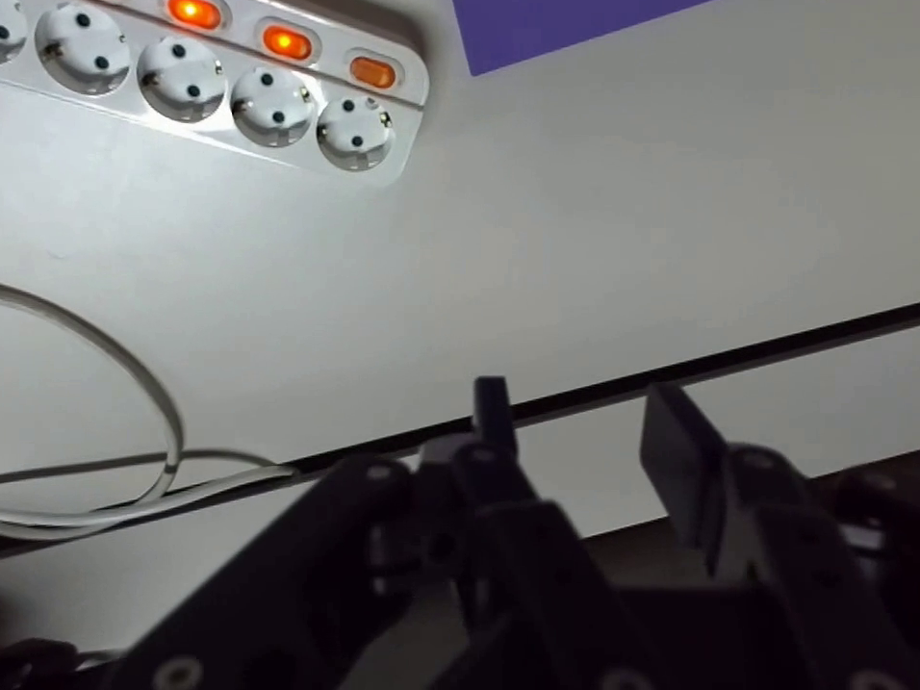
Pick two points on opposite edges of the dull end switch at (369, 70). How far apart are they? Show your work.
Real span ≈ 2.3 cm
Edges: (351, 62), (395, 81)
Span in the image = √((395 - 351)² + (81 - 62)²) = 48 px
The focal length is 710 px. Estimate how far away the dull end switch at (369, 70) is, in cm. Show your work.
Depth = focal length · real span / span in the image = 710 · 2.3 / 48 = 34.0 cm
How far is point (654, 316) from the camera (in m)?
0.509
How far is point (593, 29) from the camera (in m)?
0.388
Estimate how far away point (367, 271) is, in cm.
44.4
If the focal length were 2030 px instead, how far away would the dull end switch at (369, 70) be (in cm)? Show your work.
Depth = focal length · real span / span in the image = 2030 · 2.3 / 48 = 97.3 cm
